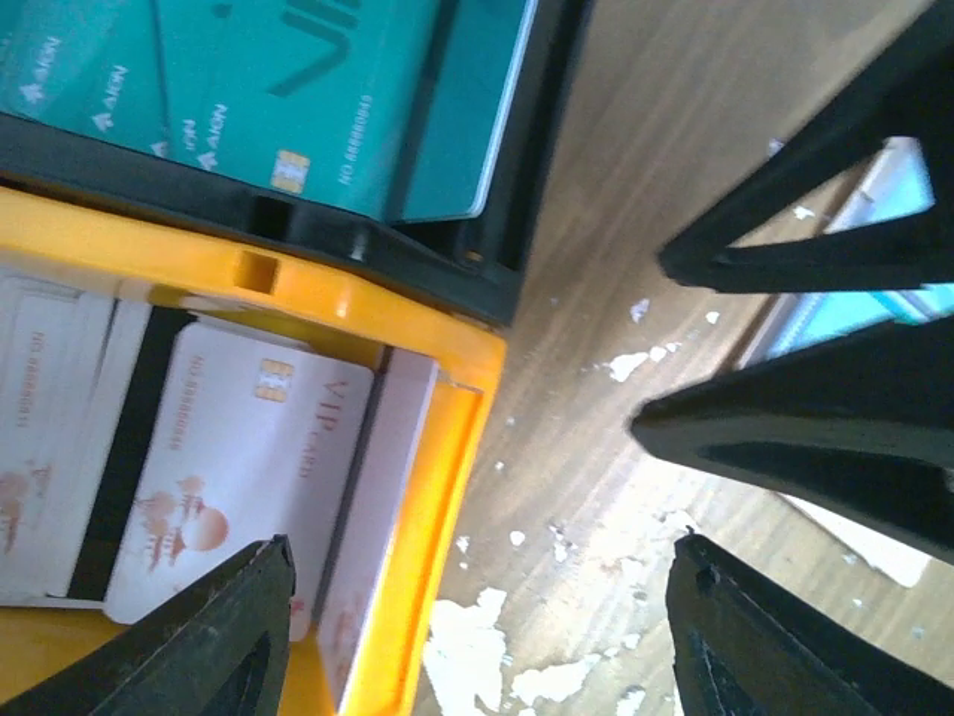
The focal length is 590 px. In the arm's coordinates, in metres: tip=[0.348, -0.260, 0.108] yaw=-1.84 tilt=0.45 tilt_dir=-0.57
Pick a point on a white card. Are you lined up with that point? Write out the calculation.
White card: pixel (260, 418)
Spot straight below the gripper: (448, 491)
Error right in the image ~ -0.052 m
Error up in the image ~ 0.019 m
Image right, in the arm's axes = (cos(yaw), sin(yaw)) = (cos(-1.84), sin(-1.84)) = (-0.266, -0.964)
Image up, in the arm's axes = (-sin(yaw), cos(yaw)) = (0.964, -0.266)
Move = error right * image right + error up * image up = -0.052 * (-0.266, -0.964) + 0.019 * (0.964, -0.266) = (0.032, 0.045) m
Goal = tip + move = (0.348, -0.260) + (0.032, 0.045) = (0.380, -0.215) m
Length of the move = sqrt(0.032**2 + 0.045**2) = 0.055 m
Lined up (within 0.02 m)? 0.055 >= 0.02, so no
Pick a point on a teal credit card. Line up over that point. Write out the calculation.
Teal credit card: pixel (306, 108)
Spot straight below the gripper: (448, 491)
Error right in the image ~ -0.037 m
Error up in the image ~ 0.107 m
Image right, in the arm's axes = (cos(yaw), sin(yaw)) = (cos(-1.84), sin(-1.84)) = (-0.266, -0.964)
Image up, in the arm's axes = (-sin(yaw), cos(yaw)) = (0.964, -0.266)
Move = error right * image right + error up * image up = -0.037 * (-0.266, -0.964) + 0.107 * (0.964, -0.266) = (0.113, 0.007) m
Goal = tip + move = (0.348, -0.260) + (0.113, 0.007) = (0.461, -0.253) m
Length of the move = sqrt(0.113**2 + 0.007**2) = 0.113 m
Lined up before moving (within 0.02 m)? 0.113 >= 0.02, so no
